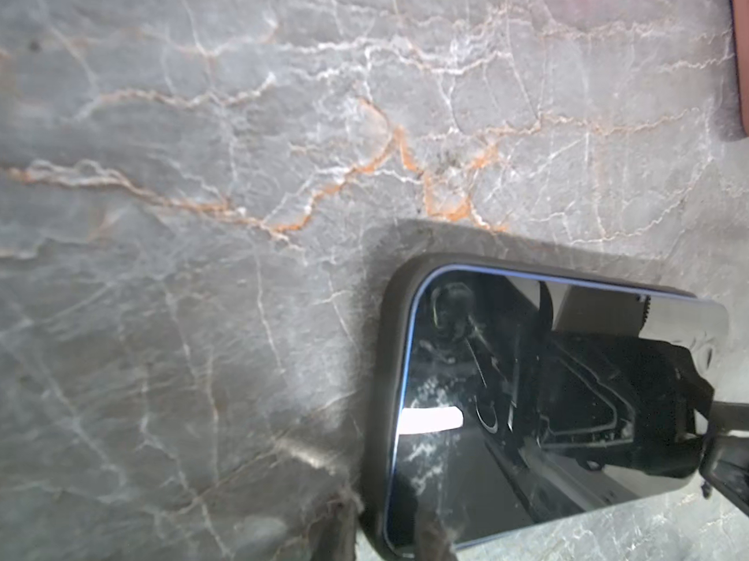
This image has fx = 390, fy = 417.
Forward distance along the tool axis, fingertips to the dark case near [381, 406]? 1.2 cm
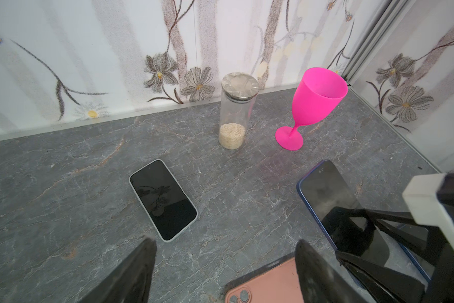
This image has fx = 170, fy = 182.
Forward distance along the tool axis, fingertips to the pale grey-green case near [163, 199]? 19.0 cm
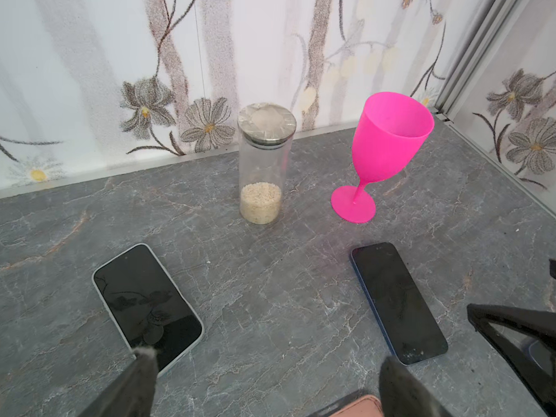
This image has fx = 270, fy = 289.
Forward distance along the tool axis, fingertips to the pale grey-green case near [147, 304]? 18.5 cm
